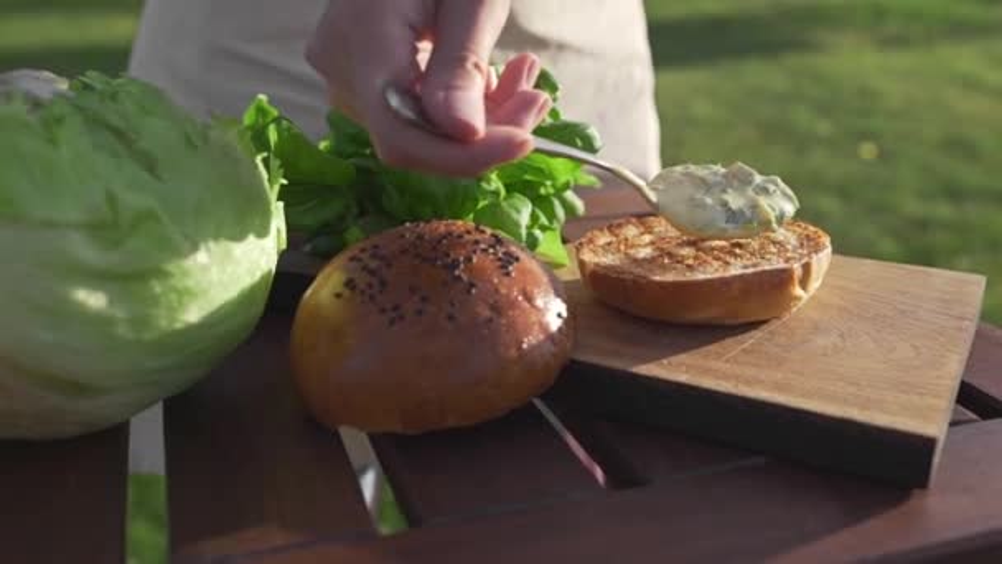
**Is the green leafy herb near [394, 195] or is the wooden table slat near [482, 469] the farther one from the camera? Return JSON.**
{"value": "green leafy herb"}

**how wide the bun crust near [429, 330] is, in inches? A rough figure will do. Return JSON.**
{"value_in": 4}

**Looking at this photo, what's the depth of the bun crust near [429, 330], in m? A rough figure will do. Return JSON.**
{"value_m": 0.77}

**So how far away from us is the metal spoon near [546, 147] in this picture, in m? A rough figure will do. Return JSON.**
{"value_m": 0.85}

